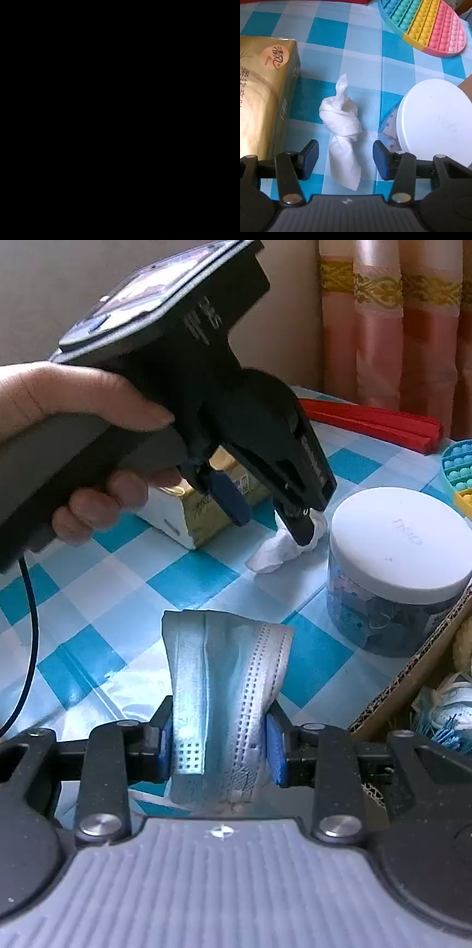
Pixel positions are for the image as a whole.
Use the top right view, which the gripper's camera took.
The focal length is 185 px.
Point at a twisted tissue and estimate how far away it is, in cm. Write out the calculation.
Location: (343, 130)
Endpoints: (335, 95), (354, 191)
Apparent size = √((354 - 335)² + (191 - 95)²) = 98 px
Real size ≈ 9.9 cm
Distance from the camera = focal length × real size / apparent size = 185 × 9.9 / 98 = 18.7 cm
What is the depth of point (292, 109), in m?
0.22
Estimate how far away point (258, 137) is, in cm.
14.0
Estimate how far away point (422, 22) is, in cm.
30.5
